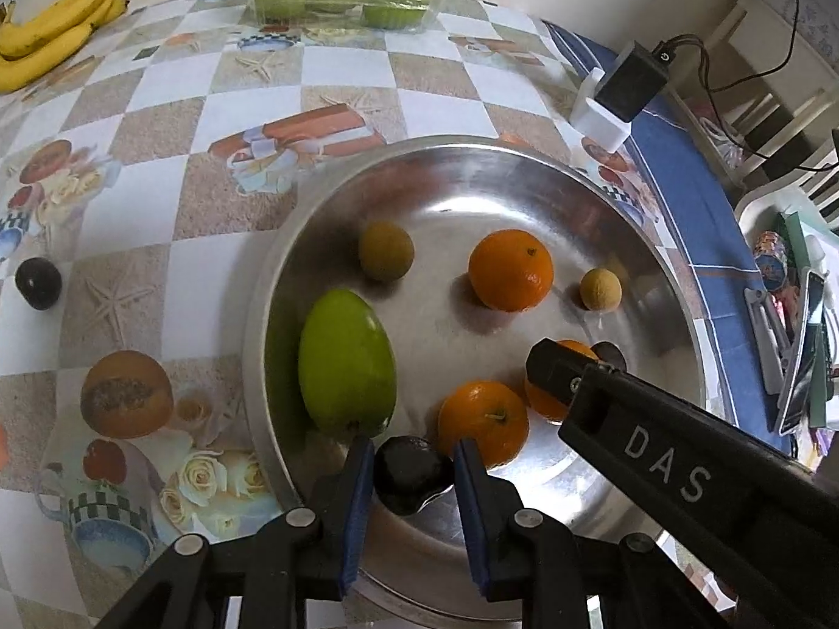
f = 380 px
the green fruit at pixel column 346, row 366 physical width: 3.5 centimeters.
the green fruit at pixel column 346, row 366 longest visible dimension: 5.6 centimeters.
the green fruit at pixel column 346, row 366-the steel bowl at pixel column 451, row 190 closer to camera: The green fruit.
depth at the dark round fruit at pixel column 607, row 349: 17.2 centimeters.
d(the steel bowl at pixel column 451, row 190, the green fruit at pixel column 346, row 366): 11.6 centimeters.
